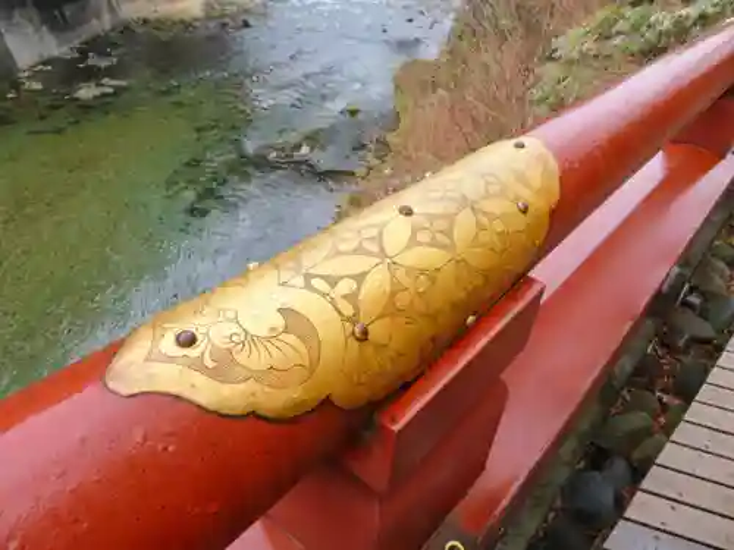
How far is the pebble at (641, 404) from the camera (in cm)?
180.1
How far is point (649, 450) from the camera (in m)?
1.64
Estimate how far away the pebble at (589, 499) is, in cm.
152.1
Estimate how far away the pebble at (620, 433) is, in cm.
168.5
